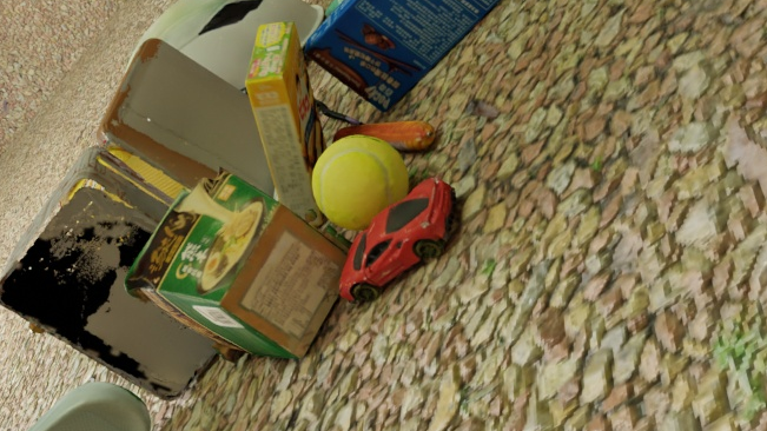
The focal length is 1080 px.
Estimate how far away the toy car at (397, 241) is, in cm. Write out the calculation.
Edge pixels: (339, 286), (455, 199)
Actual size ≈ 9.2 cm
Size in pixels = √((455 − 339)² + (286 − 199)²) = 145 px
Distance = focal length × actual size ÷ size in pixels = 1080 × 9.2 ÷ 145 = 68.5 cm
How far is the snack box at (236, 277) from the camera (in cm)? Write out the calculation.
Edge pixels: (161, 220), (326, 318)
Actual size ≈ 13.4 cm
Size in pixels = √((326 − 161)² + (318 − 220)²) = 192 px
Distance = focal length × actual size ÷ size in pixels = 1080 × 13.4 ÷ 192 = 75.4 cm
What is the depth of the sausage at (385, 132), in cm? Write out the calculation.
Edge pixels: (333, 136), (437, 136)
Actual size ≈ 7.9 cm
Size in pixels = 437 − 333 = 104 px
Distance = focal length × actual size ÷ size in pixels = 1080 × 7.9 ÷ 104 = 82.0 cm
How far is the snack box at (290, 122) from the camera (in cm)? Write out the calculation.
Edge pixels: (264, 24), (316, 224)
Actual size ≈ 16.1 cm
Size in pixels = √((316 − 264)² + (224 − 24)²) = 207 px
Distance = focal length × actual size ÷ size in pixels = 1080 × 16.1 ÷ 207 = 84.0 cm
